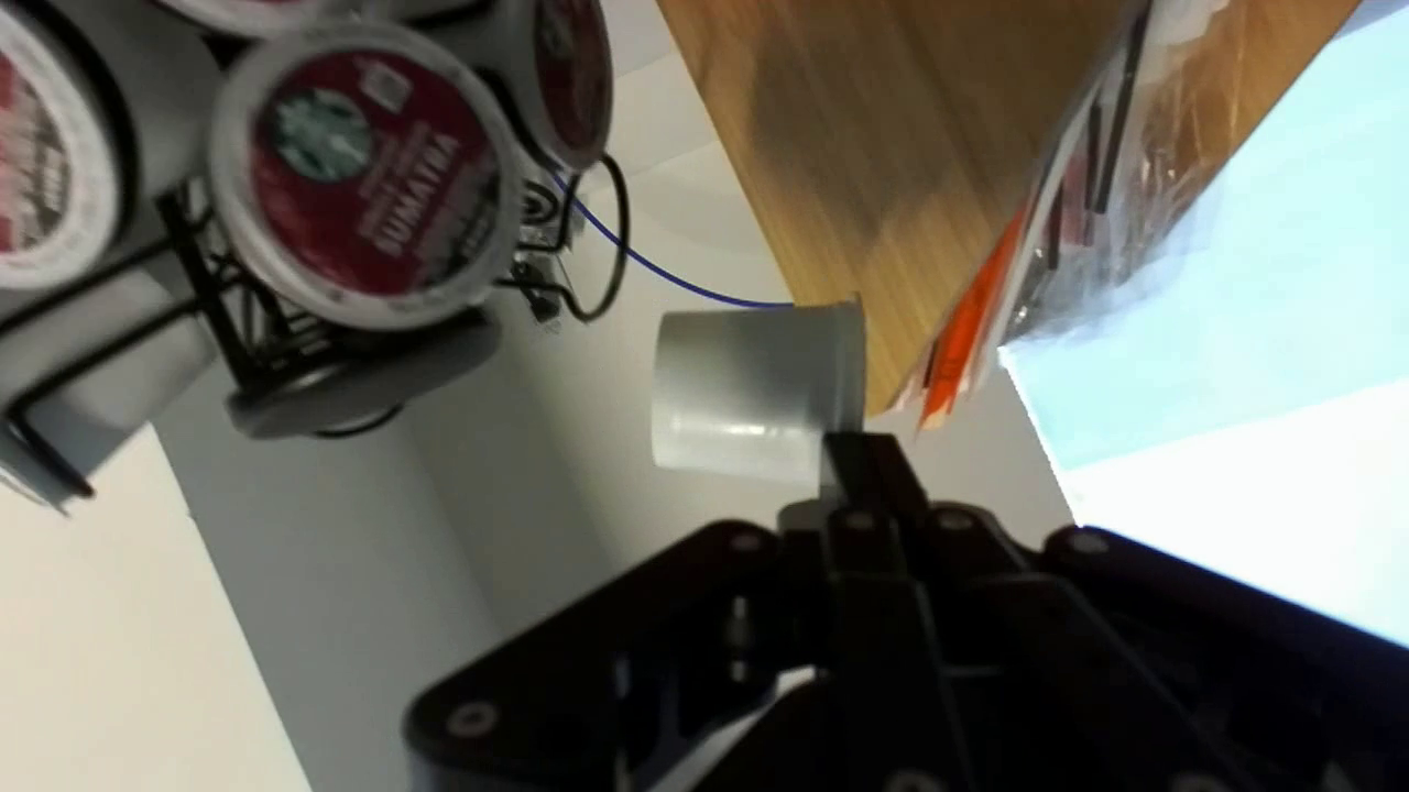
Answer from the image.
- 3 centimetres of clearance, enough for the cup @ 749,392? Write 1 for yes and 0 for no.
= 0
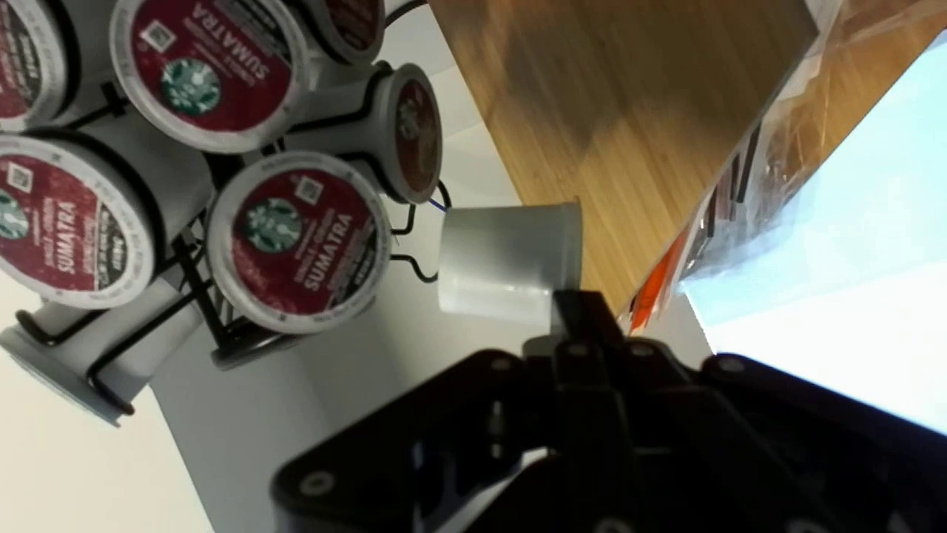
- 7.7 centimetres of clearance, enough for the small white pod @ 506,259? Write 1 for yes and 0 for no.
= 1
